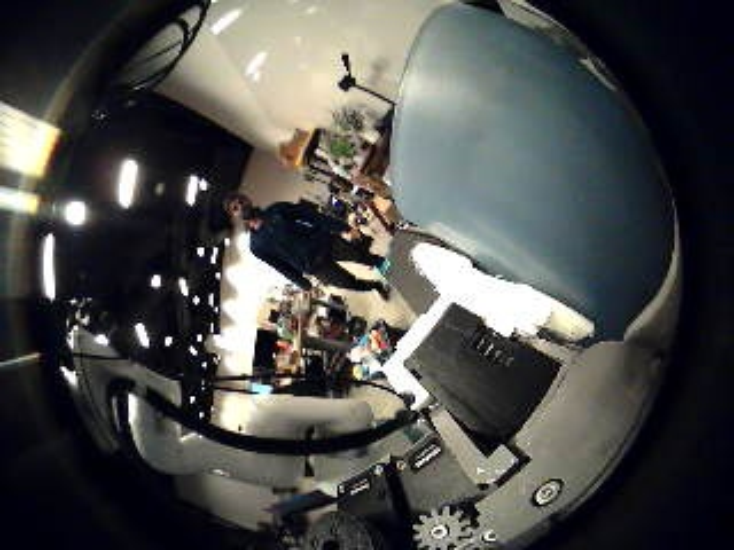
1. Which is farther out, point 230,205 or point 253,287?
Point 253,287 is more distant.
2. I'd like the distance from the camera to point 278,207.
The camera is 4ft from point 278,207.
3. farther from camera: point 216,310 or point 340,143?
Point 216,310 is the farther one.
